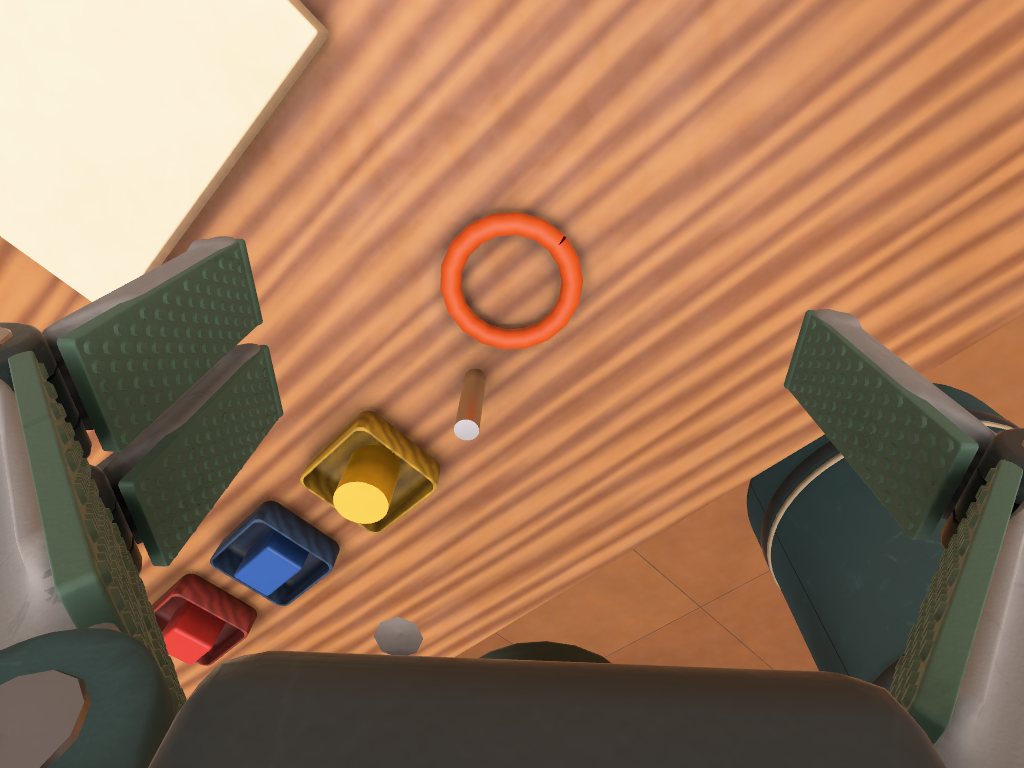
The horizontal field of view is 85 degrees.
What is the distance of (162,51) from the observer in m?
0.330

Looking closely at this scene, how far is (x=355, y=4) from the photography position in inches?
13.26

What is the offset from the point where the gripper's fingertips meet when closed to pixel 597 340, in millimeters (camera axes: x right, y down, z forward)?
(63, -21, 268)

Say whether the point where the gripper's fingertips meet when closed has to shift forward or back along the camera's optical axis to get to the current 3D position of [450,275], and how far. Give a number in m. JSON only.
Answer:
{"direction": "forward", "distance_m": 0.229}

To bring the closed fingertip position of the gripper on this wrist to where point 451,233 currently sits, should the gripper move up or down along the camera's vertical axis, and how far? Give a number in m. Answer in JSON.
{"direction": "up", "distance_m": 0.095}

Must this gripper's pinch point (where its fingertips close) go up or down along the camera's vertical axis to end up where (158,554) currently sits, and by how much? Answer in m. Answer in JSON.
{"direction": "down", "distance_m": 0.053}

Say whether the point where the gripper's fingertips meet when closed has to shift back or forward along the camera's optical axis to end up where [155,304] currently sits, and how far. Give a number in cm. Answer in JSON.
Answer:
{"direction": "back", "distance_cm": 5.0}

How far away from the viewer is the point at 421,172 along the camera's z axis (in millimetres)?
384

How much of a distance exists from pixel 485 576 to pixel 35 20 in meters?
0.545

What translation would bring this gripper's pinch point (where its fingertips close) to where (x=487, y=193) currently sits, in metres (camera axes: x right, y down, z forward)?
(-0.022, -0.119, 0.214)

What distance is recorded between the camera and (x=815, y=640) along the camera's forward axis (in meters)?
0.519

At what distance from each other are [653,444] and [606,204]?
0.700 ft

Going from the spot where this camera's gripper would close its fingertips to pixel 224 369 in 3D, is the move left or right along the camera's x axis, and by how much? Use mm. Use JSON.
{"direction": "left", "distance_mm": 88}

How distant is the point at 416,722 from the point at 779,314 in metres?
0.461

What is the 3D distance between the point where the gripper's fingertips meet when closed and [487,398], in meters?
0.301

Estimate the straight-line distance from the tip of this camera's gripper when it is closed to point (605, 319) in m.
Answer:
0.270

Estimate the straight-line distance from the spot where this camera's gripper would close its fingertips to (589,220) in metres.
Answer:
0.249

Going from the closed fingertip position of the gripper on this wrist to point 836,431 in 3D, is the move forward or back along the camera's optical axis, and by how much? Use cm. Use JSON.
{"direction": "back", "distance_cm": 2.4}

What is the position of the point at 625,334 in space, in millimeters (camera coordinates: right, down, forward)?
(89, -39, 440)

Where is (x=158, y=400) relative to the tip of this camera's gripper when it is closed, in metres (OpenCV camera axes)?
(-0.085, 0.017, -0.049)
